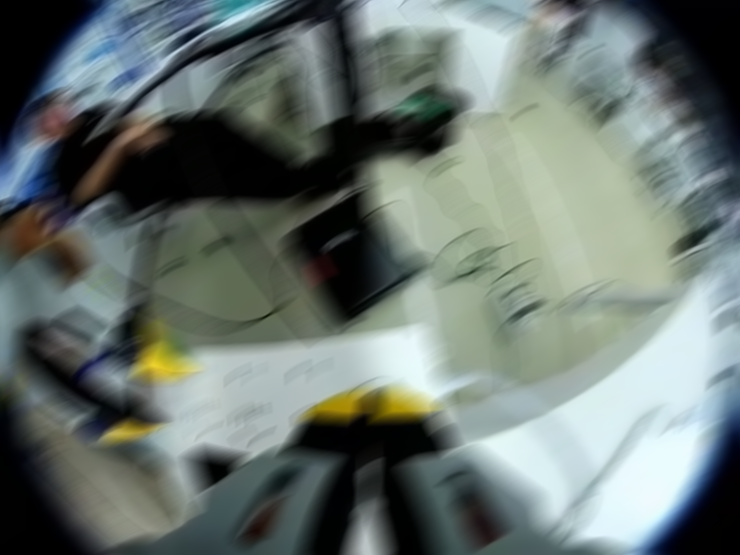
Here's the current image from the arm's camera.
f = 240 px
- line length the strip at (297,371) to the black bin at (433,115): 44.8 inches.
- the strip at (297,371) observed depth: 4.9 inches.
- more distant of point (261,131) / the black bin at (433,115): Point (261,131).
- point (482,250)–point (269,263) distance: 36.6 inches.
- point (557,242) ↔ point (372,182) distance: 39.2 inches.
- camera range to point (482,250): 37.6 inches.
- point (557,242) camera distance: 37.4 inches.
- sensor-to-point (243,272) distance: 40.5 inches.
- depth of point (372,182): 44.4 inches.
